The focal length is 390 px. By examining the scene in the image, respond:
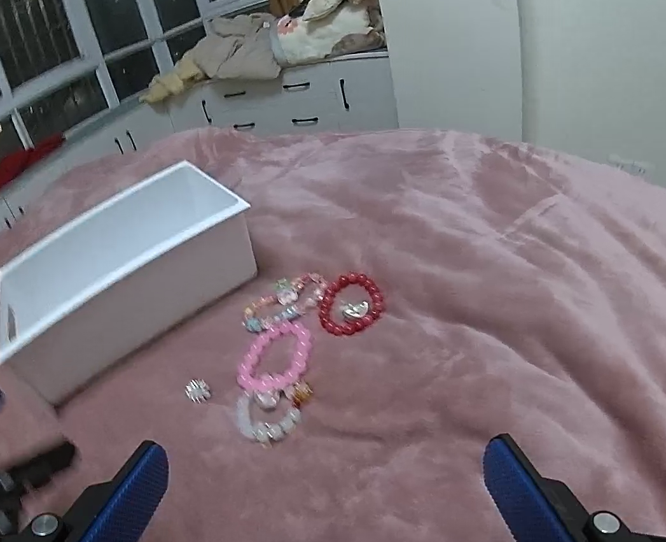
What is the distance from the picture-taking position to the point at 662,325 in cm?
24.9

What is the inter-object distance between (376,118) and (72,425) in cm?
151.5

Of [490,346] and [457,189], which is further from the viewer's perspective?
[457,189]

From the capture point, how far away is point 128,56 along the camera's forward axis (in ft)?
7.339

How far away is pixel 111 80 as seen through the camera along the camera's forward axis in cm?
217.6

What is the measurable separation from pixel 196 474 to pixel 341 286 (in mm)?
224

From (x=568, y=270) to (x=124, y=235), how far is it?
1.678ft

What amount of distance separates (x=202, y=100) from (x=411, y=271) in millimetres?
1883

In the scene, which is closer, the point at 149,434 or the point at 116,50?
the point at 149,434

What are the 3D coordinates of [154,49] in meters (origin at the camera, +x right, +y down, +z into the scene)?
(-1.320, -1.731, 2.404)

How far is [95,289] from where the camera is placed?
0.304 metres

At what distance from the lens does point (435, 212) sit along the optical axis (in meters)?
0.414

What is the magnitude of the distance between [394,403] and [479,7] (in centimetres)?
104.1

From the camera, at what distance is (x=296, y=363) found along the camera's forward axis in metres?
0.322

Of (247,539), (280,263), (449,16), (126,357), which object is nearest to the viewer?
(247,539)

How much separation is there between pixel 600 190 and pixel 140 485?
557 mm

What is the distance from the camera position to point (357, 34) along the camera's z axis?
4.261 ft

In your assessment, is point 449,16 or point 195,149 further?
point 449,16

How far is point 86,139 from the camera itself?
1.580m

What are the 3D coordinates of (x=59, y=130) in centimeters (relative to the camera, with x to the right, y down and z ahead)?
(-172.5, -97.3, 194.4)

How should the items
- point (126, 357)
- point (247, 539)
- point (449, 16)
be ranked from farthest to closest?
point (449, 16) > point (126, 357) > point (247, 539)

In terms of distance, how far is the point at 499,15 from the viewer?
2.662ft

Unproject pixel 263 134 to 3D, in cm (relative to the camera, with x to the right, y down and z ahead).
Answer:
(-33.6, -68.4, 183.4)
